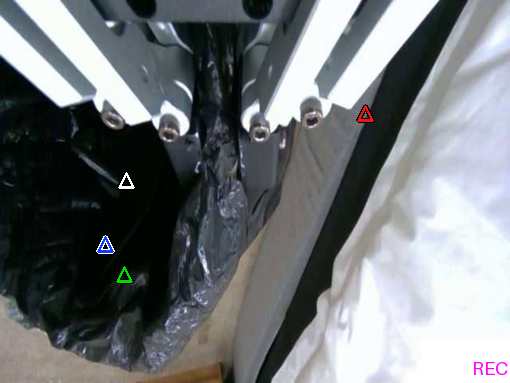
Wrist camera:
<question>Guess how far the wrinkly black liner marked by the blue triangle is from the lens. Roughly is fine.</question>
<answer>0.16 m</answer>
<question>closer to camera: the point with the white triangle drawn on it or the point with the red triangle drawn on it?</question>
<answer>the point with the white triangle drawn on it</answer>
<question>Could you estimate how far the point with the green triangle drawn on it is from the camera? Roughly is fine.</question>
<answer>0.14 m</answer>
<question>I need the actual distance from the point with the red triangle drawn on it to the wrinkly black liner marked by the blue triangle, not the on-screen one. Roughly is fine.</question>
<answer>0.39 m</answer>
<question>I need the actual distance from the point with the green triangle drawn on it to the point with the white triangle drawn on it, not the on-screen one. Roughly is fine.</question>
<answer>0.06 m</answer>
